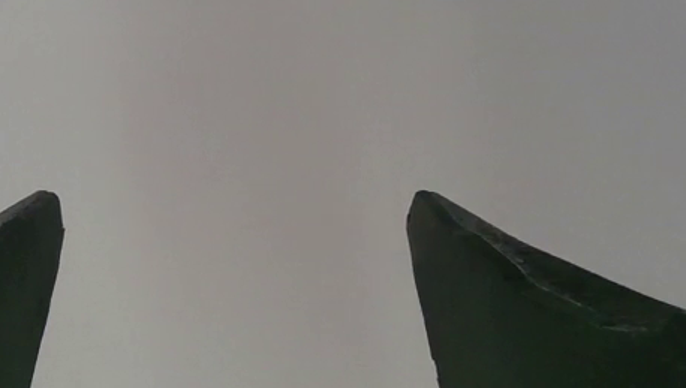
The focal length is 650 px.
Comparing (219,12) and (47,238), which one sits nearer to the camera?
(47,238)

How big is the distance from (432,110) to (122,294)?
0.192m

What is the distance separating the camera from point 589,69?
32.7 centimetres

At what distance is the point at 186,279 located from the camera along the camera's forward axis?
13.66 inches

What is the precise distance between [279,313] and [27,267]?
0.750 ft

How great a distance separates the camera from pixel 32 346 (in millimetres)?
125

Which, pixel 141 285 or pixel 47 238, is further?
pixel 141 285

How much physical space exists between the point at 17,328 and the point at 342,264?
0.757 feet

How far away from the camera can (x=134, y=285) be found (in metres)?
0.350

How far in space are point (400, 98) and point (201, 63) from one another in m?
0.110

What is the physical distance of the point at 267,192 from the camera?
0.343 m

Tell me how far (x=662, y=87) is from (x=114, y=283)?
0.291 m

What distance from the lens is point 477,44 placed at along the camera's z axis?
33.3 cm

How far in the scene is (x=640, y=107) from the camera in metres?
0.324

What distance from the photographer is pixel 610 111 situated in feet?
1.068

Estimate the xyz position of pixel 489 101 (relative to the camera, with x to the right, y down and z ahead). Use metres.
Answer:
(0.068, -0.046, 0.331)

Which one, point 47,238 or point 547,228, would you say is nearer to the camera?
point 47,238

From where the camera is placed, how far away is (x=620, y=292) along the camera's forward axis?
9.9 centimetres

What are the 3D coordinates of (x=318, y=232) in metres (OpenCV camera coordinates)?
(-0.016, 0.020, 0.340)

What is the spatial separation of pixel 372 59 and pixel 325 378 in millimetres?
163

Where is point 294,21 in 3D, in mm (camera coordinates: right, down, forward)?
(-28, -92, 344)
